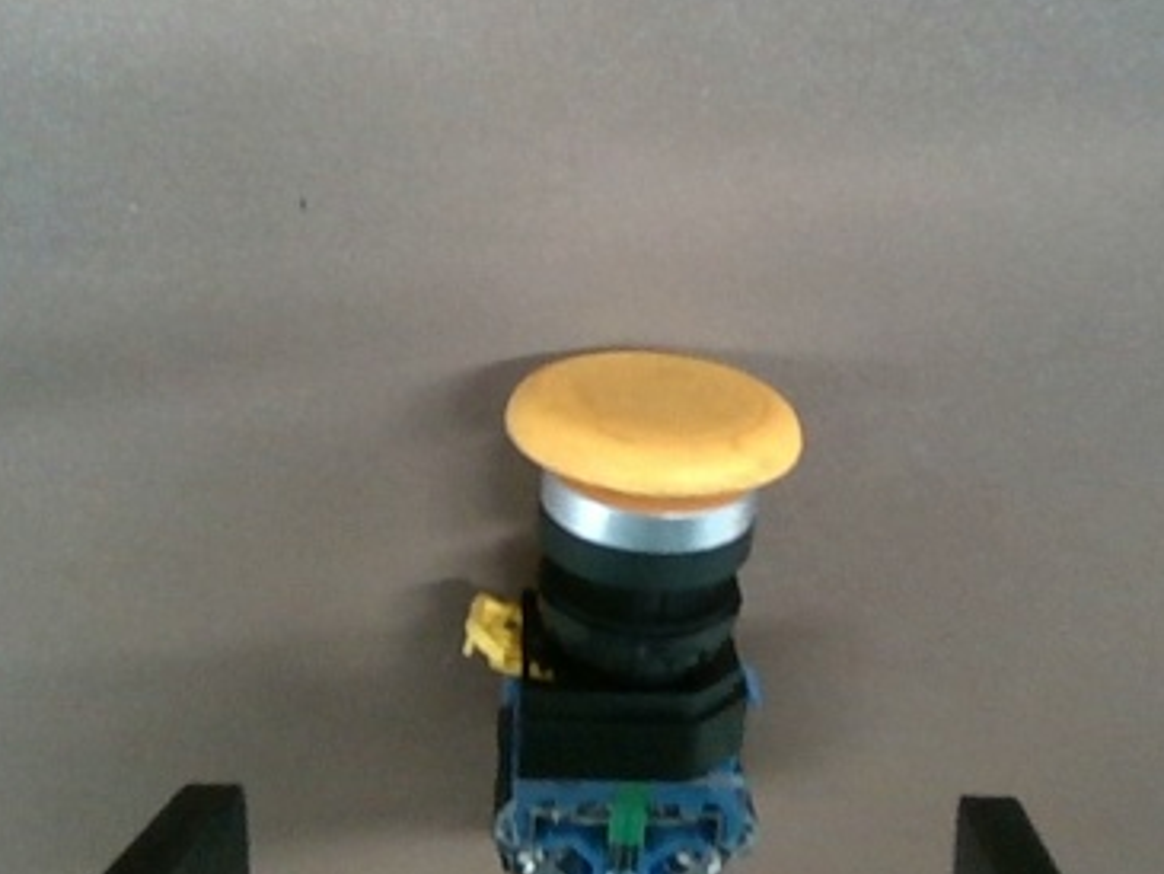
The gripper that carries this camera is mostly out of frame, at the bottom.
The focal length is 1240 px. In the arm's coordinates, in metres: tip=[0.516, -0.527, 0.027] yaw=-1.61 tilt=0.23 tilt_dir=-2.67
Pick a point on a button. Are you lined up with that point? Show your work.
Button: at (629, 636)
Spot straight below the gripper: (598, 825)
Error right in the picture: about 0.005 m
Error up in the picture: about 0.030 m
Picture right, in the arm's axes = (cos(yaw), sin(yaw)) = (cos(-1.61), sin(-1.61)) = (-0.039, -0.999)
Picture up, in the arm's axes = (-sin(yaw), cos(yaw)) = (0.999, -0.039)
Move = error right * picture right + error up * picture up = 0.005 * (-0.039, -0.999) + 0.030 * (0.999, -0.039) = (0.030, -0.006) m
Target = tip + move = (0.516, -0.527) + (0.030, -0.006) = (0.546, -0.533) m
Distance to move = sqrt(0.030^2 + (-0.006)^2) = 0.031 m
Lined up (within 0.02 m)? 0.031 >= 0.02, so no
